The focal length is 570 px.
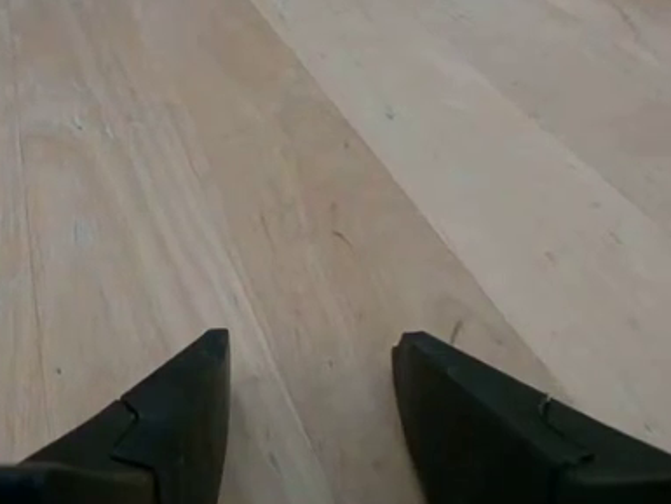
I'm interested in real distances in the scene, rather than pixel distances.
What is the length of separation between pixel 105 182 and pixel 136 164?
0.035ft

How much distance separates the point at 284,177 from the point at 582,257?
0.245 ft

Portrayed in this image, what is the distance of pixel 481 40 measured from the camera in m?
0.202

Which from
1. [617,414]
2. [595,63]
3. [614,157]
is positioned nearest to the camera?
[617,414]

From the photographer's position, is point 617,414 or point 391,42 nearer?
point 617,414

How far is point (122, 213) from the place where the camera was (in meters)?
0.146

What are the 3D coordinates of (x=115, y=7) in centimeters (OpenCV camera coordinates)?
(-8.9, -9.9, 22.3)

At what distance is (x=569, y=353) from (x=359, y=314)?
0.042 meters

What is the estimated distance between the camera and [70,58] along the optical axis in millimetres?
197

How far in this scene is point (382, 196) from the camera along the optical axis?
15.1cm

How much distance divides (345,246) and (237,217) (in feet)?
0.095

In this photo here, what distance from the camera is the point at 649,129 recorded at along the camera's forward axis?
170 millimetres

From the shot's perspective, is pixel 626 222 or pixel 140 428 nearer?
pixel 140 428

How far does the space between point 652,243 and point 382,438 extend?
0.080 meters

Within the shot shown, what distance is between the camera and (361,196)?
151 mm

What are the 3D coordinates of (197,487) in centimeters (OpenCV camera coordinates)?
(-1.9, 3.2, 7.6)

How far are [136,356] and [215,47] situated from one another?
4.96 inches

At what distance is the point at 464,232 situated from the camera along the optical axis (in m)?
0.143

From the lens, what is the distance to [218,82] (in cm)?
18.6

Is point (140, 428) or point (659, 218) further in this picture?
point (659, 218)

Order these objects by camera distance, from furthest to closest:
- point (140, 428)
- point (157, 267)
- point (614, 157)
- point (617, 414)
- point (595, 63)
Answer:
1. point (595, 63)
2. point (614, 157)
3. point (157, 267)
4. point (617, 414)
5. point (140, 428)

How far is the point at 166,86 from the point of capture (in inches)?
7.28

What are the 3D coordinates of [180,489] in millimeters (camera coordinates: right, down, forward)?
(-18, 28, 66)
